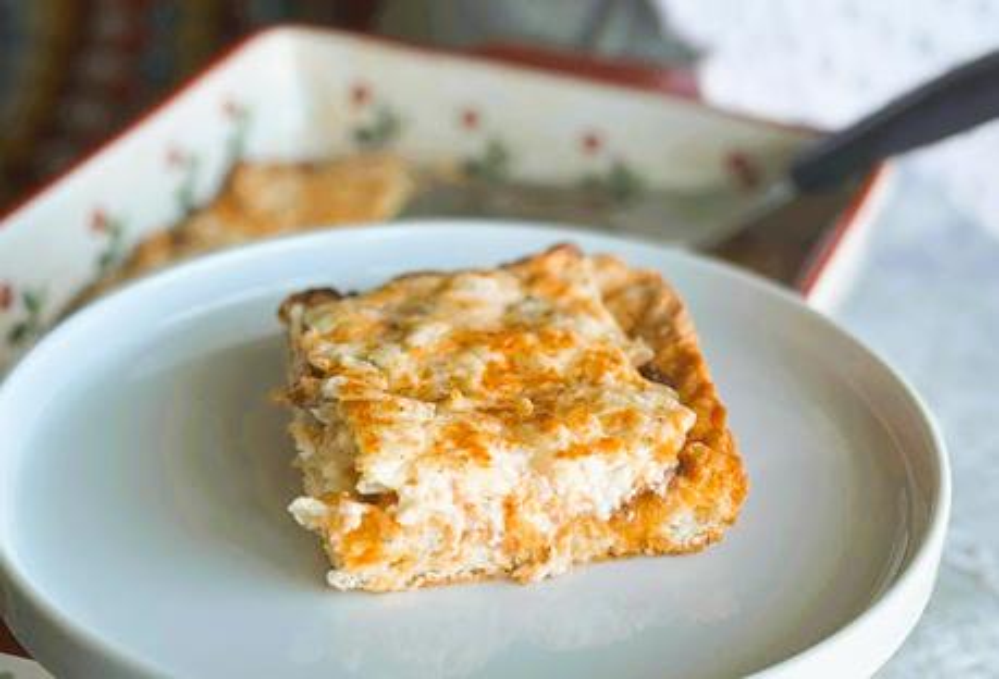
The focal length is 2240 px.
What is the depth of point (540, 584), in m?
0.46
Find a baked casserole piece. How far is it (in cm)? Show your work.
Location: (503, 425)
Edge pixels: (290, 429), (725, 425)
Size in pixels = √((725 - 290)² + (429 - 425)²) = 435 px
True size ≈ 9.0 cm
Depth = focal length × true size / size in pixels = 2240 × 9.0 / 435 = 46.3 cm
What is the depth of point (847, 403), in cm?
51.7
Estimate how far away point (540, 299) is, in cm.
50.9
